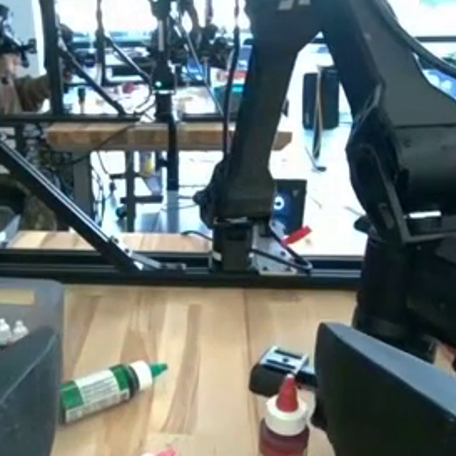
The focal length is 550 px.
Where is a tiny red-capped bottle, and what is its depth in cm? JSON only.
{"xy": [284, 428], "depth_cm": 36.6}
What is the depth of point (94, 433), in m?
0.489
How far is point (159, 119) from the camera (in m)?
1.729
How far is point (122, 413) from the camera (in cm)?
51.4
